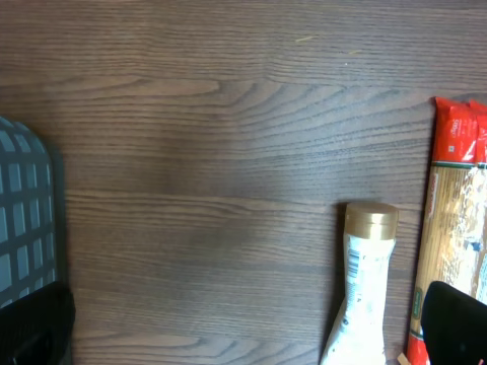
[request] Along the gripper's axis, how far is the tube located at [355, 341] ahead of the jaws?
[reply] 15.0cm
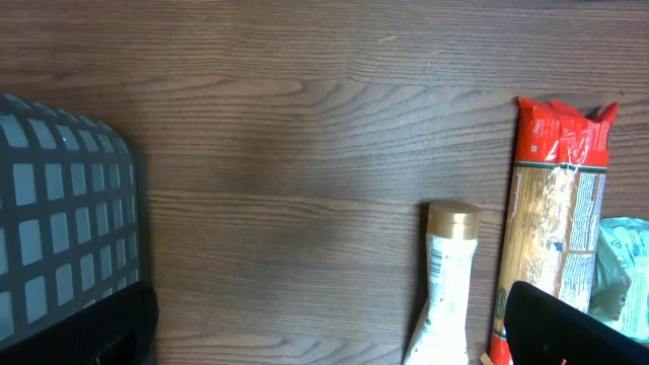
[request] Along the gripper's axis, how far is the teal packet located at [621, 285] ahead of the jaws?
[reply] 17.6cm
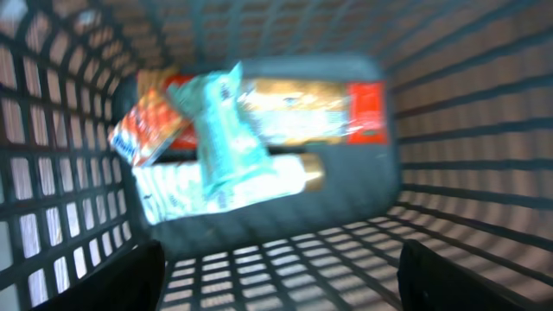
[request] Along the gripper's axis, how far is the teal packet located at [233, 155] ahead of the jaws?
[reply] 20.4cm
